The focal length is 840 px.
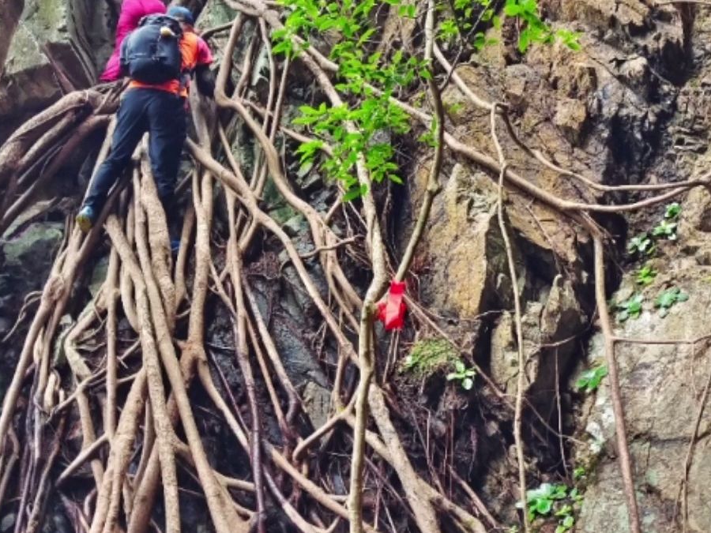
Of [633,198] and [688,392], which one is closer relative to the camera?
[688,392]

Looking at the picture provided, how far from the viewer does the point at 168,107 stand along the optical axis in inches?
189

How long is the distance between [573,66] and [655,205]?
34.6 inches

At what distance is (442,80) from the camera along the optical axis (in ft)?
14.9

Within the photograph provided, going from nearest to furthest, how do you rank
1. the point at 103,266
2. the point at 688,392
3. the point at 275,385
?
1. the point at 688,392
2. the point at 275,385
3. the point at 103,266

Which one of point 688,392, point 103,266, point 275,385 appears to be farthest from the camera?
point 103,266

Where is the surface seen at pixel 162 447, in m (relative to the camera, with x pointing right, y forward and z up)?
(-0.81, 3.50, -0.76)

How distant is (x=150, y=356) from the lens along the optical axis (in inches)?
150

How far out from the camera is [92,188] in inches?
187

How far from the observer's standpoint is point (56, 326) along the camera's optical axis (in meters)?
4.41

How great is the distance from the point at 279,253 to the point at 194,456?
49.3 inches

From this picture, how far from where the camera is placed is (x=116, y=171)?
4.78m

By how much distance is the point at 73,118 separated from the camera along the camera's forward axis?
5179 millimetres

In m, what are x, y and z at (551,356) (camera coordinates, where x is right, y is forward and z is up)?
(0.81, 3.50, -0.37)

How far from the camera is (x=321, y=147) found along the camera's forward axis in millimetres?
3460

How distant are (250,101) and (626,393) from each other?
9.49ft

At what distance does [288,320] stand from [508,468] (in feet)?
4.37

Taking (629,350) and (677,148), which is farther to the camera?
(677,148)

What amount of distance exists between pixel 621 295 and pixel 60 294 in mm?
2852

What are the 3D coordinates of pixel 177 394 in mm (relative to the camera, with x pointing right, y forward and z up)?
(-787, 3698, -565)

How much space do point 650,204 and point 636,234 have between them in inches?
16.0

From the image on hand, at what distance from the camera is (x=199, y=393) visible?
3.95 m

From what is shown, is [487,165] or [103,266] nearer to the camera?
[487,165]
